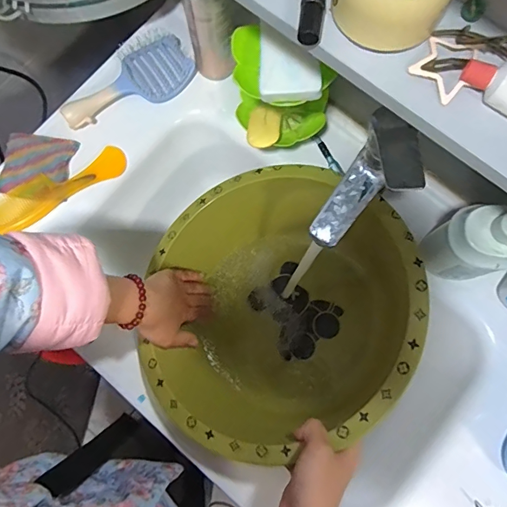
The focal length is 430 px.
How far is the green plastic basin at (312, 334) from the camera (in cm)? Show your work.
Edges: (282, 164), (282, 466)
True size ≈ 38.0 cm
Size in the image = 466 - 164 = 302 px
Depth = focal length * true size / size in the image = 430 * 38.0 / 302 = 54.1 cm
